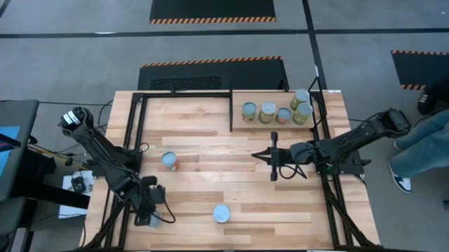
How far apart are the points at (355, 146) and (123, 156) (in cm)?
89.2
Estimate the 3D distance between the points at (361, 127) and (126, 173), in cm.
75.4
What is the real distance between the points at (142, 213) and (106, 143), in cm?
30.5
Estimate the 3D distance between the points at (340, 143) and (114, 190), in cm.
73.5
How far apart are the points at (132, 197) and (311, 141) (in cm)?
62.1
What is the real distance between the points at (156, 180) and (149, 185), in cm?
3.1
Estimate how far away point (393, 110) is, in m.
0.724
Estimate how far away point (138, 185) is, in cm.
71.0
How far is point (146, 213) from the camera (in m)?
0.704
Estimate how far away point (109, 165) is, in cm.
67.6
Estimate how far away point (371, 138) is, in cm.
78.1
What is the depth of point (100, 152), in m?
0.670
